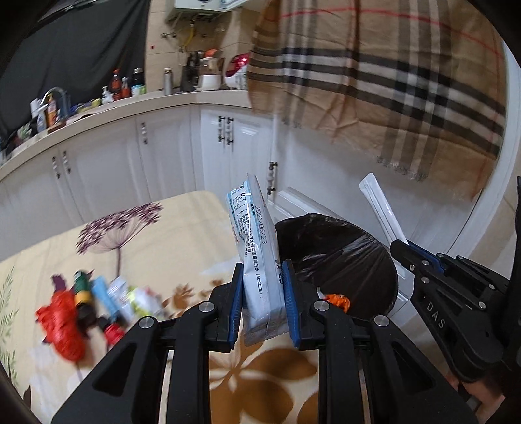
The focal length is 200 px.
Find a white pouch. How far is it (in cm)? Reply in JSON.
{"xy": [252, 224], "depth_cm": 11.6}
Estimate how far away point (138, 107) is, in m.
0.691
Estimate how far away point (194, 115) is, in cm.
92.5
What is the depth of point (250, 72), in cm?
41.6
